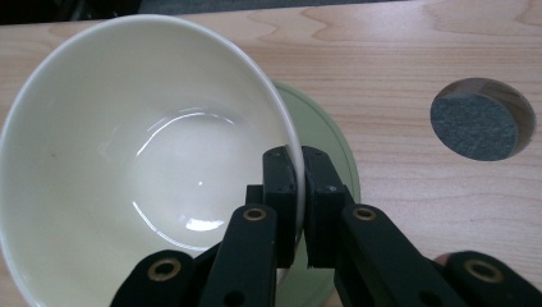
**Question:** Does point (x=519, y=165) or point (x=101, y=170) sit farther from the camera?
**Answer:** Point (x=101, y=170).

**Question:** Say the depth of point (x=46, y=147). Answer in cm.
**Answer:** About 14 centimetres.

**Question:** Distance of point (x=519, y=165) relative to point (x=101, y=170) in cm?
**Answer:** About 23 centimetres.

**Question:** Distance of point (x=91, y=102) from the lens in cm?
**Answer:** About 15 centimetres.

**Question:** If I'm looking through this camera, how far away is point (x=435, y=92) in cm?
**Answer:** About 16 centimetres.

**Question:** At what distance from the camera does point (x=399, y=164) appear in cm?
**Answer:** About 15 centimetres.

**Question:** camera to point (x=370, y=216) distance pls
Answer in cm.
**Answer:** About 7 centimetres.

